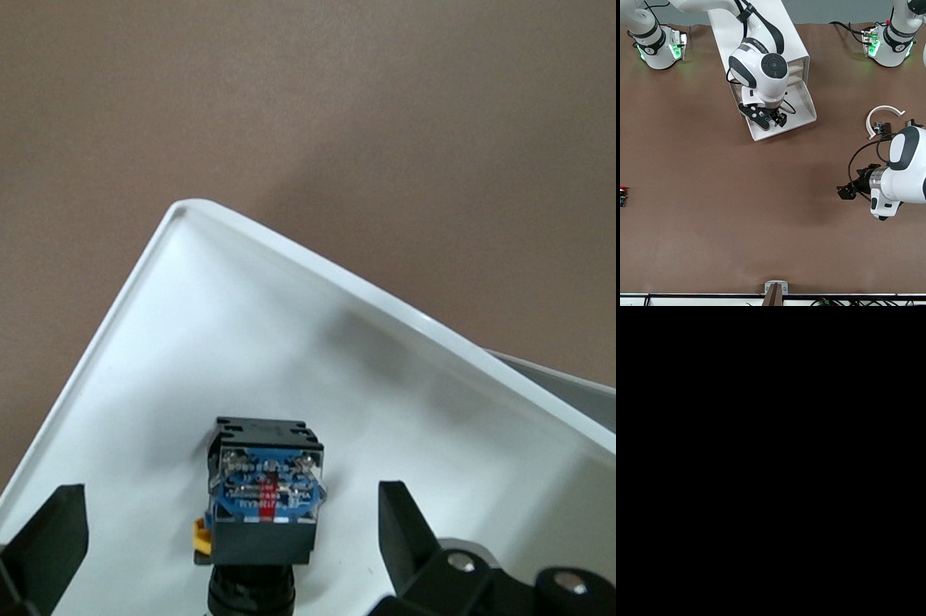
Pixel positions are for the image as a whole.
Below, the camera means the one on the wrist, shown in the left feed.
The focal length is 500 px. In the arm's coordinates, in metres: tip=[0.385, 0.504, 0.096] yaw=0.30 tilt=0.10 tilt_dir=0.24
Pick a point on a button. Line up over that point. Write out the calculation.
Button: at (265, 496)
Spot straight below the gripper: (232, 490)
Offset right in the image ≈ 0.010 m
Offset up in the image ≈ 0.004 m
Image right, in the arm's axes = (cos(yaw), sin(yaw)) = (cos(0.30), sin(0.30)) = (0.955, 0.296)
Image up, in the arm's axes = (-sin(yaw), cos(yaw)) = (-0.296, 0.955)
Move = offset right × image right + offset up × image up = 0.010 × (0.955, 0.296) + 0.004 × (-0.296, 0.955) = (0.008, 0.007) m
New position = tip + move = (0.385, 0.504) + (0.008, 0.007) = (0.393, 0.511) m
Distance to move = √(0.008² + 0.007²) = 0.011 m
Already lined up (within 0.02 m)? 0.011 < 0.02, so yes
